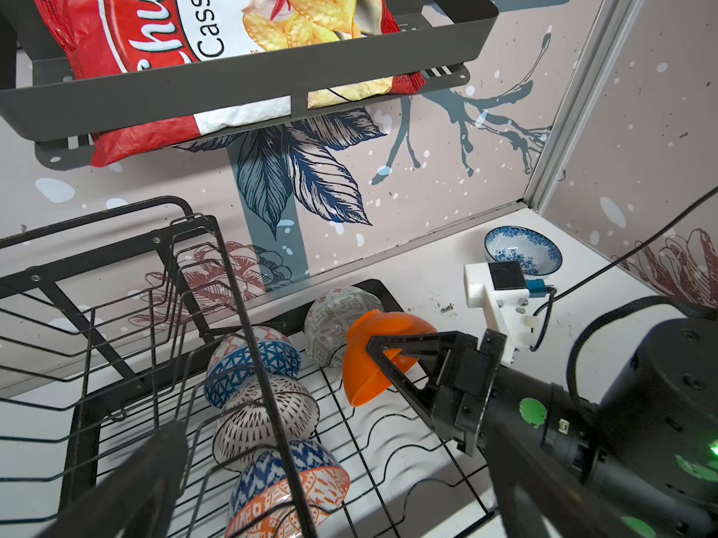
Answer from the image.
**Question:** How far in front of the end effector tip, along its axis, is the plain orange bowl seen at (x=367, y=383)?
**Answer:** 0.159 m.

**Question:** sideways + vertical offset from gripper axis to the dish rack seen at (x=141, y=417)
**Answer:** 0.248 m to the left / 0.265 m down.

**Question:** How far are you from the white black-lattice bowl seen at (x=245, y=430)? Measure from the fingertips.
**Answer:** 0.266 m.

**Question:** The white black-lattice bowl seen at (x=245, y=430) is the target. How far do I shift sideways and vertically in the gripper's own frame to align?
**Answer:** 0.090 m to the left / 0.204 m down.

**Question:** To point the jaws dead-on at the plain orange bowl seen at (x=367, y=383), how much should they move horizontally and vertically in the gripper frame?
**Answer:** 0.034 m to the right / 0.154 m down.

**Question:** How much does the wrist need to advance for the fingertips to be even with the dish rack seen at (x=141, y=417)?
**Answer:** 0.207 m.

